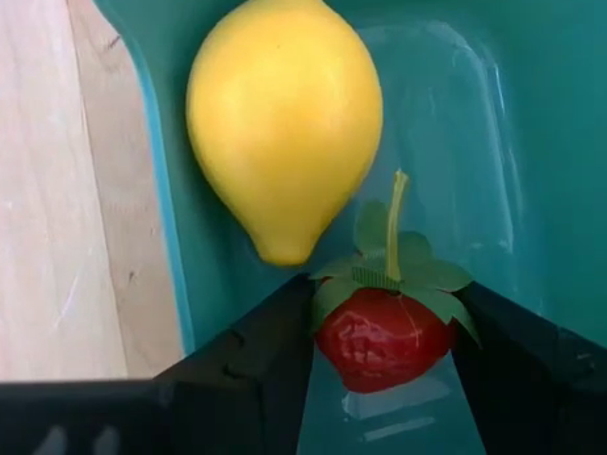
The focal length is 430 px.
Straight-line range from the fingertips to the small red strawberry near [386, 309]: 0.9 in.
